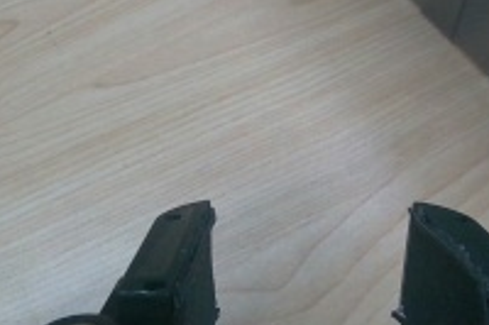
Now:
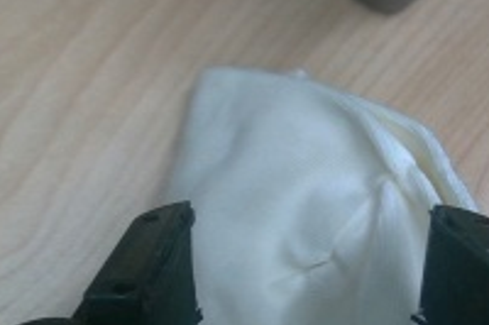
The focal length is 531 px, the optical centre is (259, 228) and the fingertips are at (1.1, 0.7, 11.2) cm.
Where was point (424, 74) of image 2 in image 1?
out of view
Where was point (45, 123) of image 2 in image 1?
[346, 254]
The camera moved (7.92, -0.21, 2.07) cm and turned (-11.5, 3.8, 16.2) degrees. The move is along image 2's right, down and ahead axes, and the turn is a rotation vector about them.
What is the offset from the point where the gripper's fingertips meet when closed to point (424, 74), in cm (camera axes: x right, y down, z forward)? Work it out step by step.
Match in image 1: out of view, so can't triangulate
Depth by eye ≈ 15.8 cm
Right of the camera = (x - centre x) · depth / focal length = (424 - 259) · 15.8 / 531 = 4.9 cm
Down from the camera = (y - centre y) · depth / focal length = (74 - 228) · 15.8 / 531 = -4.6 cm
From the fingertips = (right, down, depth) - fingertips = (4.9, -4.6, 15.8) - (1.1, 0.7, 11.2) = (3.8, -5.3, 4.6) cm
Is that point where the fingertips would close? no
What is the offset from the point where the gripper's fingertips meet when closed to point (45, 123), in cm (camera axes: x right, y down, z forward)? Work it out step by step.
Match in image 1: (346, 254)
Lens distortion: small
Without the rotation = (346, 254) rotated by (11.5, -3.8, -16.2) degrees = (300, 128)
Parallax in x = 300 - 45 = 255 px
Pixels from centre = 300 - 259 = 41 px
Depth = (focal length · move right - pixels from centre · move ahead) / parallax = (531 · 7.92 - 41 · 2.07) / 255 = (4205.52 - 84.87) / 255 = 4120.65 / 255 = 16.2 cm
Right of the camera = (x - centre x) · depth / focal length = (45 - 259) · 16.2 / 531 = -6.5 cm
Down from the camera = (y - centre y) · depth / focal length = (123 - 228) · 16.2 / 531 = -3.2 cm
From the fingertips = (right, down, depth) - fingertips = (-6.5, -3.2, 16.2) - (1.1, 0.7, 11.2) = (-7.6, -3.9, 5.0) cm
Is that point where the fingertips would close? no
